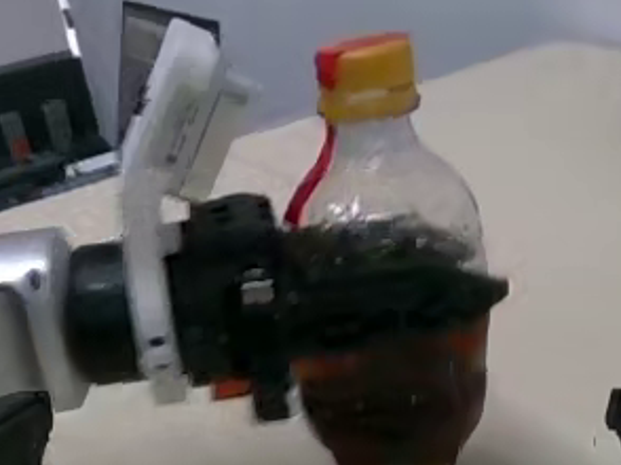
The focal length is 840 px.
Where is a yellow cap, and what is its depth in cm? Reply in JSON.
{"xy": [368, 79], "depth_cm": 25.0}
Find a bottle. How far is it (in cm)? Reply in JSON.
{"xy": [396, 402], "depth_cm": 26.6}
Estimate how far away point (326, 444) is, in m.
0.29
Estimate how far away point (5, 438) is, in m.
0.09
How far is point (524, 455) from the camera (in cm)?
31.6
